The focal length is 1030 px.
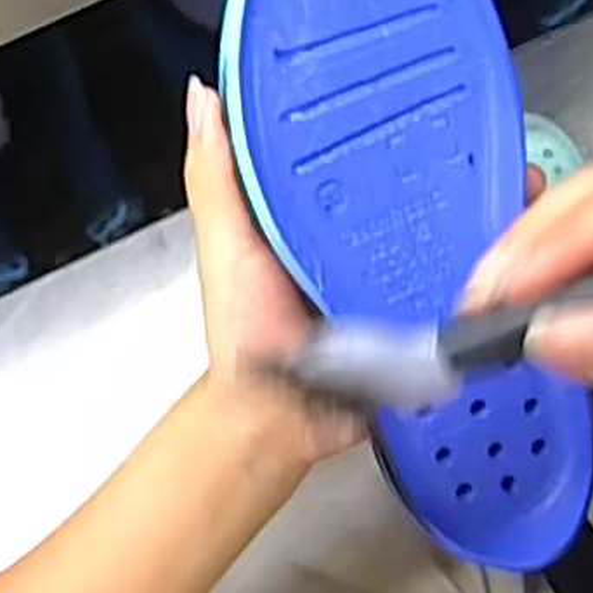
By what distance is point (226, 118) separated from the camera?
12.09 inches

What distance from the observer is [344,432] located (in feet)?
1.142

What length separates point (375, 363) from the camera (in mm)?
262

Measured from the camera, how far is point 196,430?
1.116 ft

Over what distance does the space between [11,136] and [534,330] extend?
58.5cm

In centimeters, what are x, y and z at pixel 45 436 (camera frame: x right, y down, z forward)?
(-16.1, 9.1, 70.0)

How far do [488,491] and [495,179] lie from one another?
0.351ft

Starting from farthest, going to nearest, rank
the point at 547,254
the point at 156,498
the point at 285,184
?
the point at 156,498, the point at 285,184, the point at 547,254

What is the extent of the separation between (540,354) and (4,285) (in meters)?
0.582

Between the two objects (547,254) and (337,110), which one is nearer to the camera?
(547,254)

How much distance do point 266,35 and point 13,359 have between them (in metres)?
0.455

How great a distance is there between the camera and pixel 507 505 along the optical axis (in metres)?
0.344

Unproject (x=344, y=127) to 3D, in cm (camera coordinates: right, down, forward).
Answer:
(1.5, -5.2, 31.5)

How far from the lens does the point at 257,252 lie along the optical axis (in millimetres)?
316

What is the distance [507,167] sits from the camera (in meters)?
0.315

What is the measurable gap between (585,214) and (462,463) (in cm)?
12.6

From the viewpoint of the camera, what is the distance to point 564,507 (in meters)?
0.336

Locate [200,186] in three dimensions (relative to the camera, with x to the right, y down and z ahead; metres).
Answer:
(-0.028, -0.033, 0.317)

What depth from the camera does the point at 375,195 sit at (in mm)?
321

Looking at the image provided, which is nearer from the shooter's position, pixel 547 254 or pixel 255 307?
pixel 547 254

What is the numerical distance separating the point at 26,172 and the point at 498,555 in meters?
0.527

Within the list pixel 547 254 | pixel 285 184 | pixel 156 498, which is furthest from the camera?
pixel 156 498
